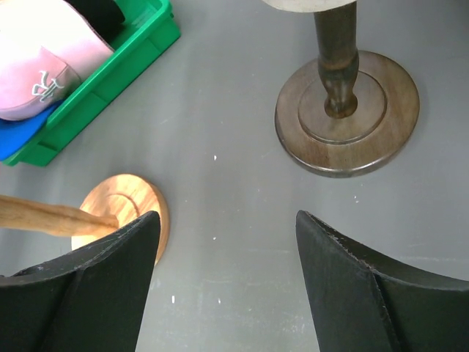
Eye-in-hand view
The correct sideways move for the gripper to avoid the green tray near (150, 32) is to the right.
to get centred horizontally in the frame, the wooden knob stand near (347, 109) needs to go left.
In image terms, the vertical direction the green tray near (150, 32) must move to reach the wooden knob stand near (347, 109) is down.
